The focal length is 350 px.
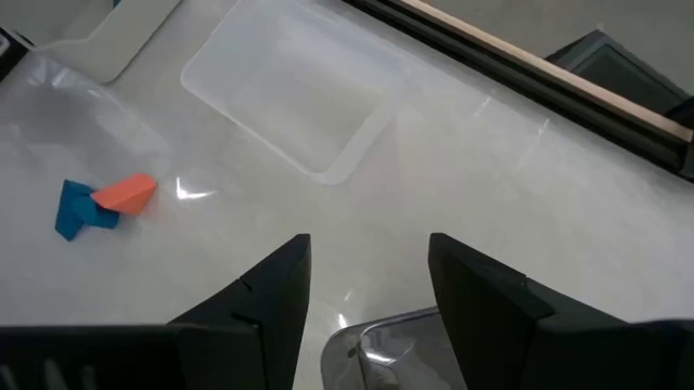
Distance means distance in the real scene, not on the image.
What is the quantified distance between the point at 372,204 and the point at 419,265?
71 millimetres

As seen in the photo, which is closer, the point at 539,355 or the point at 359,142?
the point at 539,355

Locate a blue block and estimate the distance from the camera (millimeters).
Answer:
(77,209), 366 millimeters

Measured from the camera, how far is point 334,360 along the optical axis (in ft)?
1.01

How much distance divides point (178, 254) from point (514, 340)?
0.36m

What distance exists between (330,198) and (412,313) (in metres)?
0.13

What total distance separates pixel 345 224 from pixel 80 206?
27.8 centimetres

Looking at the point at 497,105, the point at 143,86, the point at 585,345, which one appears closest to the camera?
the point at 585,345

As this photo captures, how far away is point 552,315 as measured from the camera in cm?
6.0

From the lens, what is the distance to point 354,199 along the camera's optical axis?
0.34 m

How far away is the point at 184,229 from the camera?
1.216 ft

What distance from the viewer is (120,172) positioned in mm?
404

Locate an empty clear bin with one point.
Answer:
[287,96]

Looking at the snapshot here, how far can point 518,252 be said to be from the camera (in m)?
0.30

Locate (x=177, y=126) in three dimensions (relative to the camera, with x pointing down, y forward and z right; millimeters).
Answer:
(-78, 404, -192)

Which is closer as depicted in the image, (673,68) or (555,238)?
(555,238)

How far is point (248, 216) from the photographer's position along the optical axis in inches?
14.15

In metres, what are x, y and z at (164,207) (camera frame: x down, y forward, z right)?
(0.015, 0.382, -0.195)

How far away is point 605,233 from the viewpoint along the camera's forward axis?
291 millimetres
